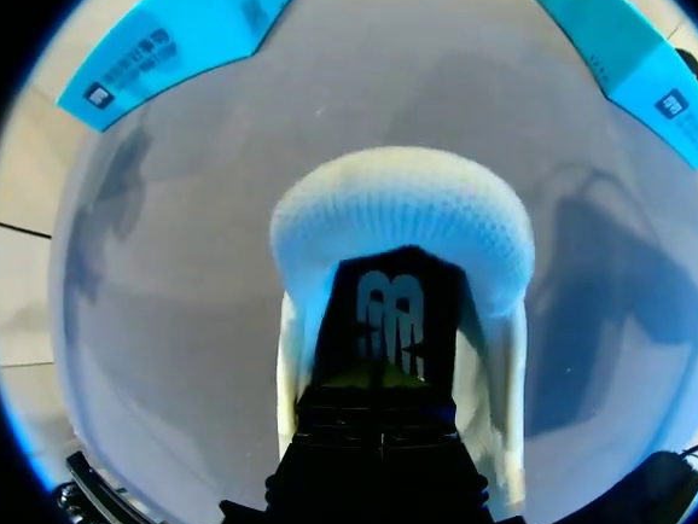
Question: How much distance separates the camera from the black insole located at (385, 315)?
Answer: About 3.9 inches.

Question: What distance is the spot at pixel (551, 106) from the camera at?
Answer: About 5.6 inches.

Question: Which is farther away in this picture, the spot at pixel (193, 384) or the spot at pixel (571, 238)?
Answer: The spot at pixel (193, 384).

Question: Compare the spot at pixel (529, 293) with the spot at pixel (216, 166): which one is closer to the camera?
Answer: The spot at pixel (529, 293).

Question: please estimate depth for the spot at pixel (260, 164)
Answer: About 6.6 inches.

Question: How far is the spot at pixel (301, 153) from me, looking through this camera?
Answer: About 6.4 inches.

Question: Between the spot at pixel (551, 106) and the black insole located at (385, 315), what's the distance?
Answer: About 9.2 inches.

